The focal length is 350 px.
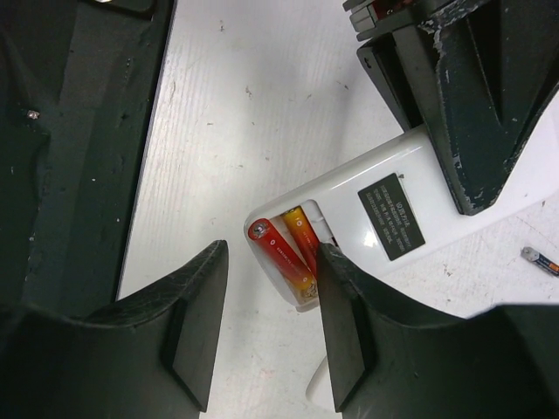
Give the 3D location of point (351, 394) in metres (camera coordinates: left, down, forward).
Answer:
(-0.018, 0.046, 0.084)

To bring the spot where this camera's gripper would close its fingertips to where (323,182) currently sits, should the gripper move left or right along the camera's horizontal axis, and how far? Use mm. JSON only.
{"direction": "right", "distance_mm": 22}

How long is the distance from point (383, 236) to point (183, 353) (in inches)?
3.89

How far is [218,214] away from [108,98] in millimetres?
118

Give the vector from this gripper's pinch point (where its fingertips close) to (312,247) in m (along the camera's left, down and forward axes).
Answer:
(-0.018, -0.002, 0.001)

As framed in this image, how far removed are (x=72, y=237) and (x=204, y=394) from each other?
0.655 ft

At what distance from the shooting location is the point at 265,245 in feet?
0.489

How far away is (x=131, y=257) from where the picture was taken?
0.856ft

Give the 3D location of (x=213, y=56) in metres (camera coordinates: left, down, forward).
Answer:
(0.049, -0.117, 0.263)

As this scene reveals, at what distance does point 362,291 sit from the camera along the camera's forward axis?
0.090 metres

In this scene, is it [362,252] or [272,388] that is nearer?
[362,252]

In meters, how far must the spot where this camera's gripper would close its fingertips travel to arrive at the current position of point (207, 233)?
0.130

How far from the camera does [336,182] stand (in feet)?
0.470

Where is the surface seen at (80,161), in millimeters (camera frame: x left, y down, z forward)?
(145, -34, 252)

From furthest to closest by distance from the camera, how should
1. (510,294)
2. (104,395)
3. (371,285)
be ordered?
(510,294) → (371,285) → (104,395)

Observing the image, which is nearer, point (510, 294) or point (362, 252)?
point (362, 252)

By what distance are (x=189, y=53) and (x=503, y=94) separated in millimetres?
218

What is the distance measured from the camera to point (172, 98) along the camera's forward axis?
0.260m

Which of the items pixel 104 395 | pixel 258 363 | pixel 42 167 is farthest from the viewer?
pixel 258 363

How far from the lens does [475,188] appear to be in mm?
137

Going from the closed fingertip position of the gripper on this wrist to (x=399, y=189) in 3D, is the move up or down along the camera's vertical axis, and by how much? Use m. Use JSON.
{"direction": "up", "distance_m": 0.027}

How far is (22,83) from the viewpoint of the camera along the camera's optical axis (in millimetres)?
243

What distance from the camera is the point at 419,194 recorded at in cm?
14.6

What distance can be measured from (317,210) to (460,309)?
0.231 metres

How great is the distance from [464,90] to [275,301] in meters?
0.208

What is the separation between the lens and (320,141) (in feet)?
0.911

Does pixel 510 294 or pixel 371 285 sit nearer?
pixel 371 285
